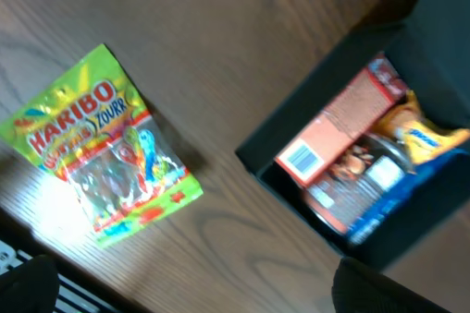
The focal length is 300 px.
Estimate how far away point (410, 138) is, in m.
0.31
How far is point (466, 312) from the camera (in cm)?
47.6
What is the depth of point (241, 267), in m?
0.41
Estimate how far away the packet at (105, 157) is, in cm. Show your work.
Actual size ≈ 18.2 cm
Edges: (48, 86), (155, 220)
Apparent size = √((155 - 48)² + (220 - 86)²) = 171 px
Distance from the camera = focal length · actual size / apparent size = 300 · 18.2 / 171 = 31.9 cm
